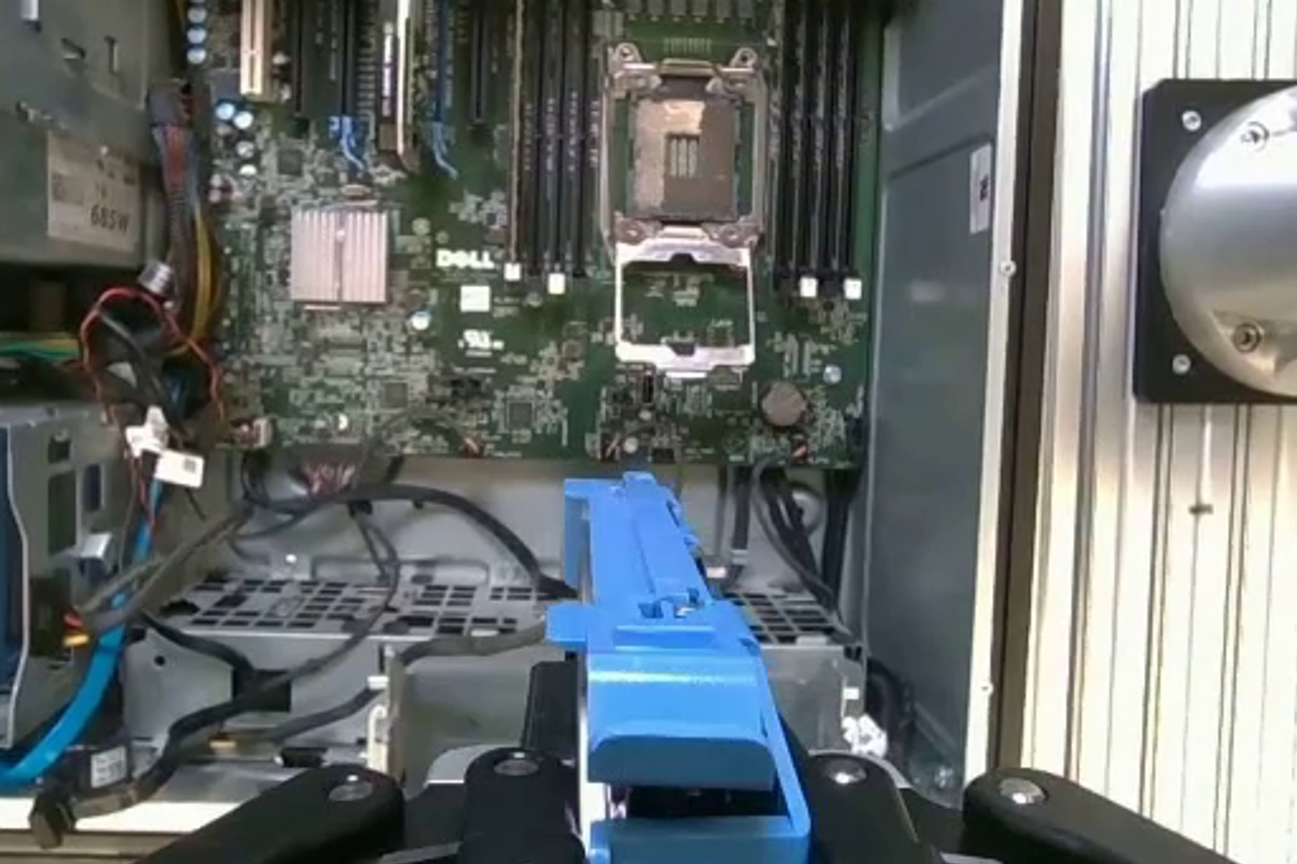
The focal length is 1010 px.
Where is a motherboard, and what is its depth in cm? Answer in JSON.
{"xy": [545, 72], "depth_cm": 46.3}
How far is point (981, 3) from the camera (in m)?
0.357
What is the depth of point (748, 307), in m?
0.474
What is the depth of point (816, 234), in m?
0.471
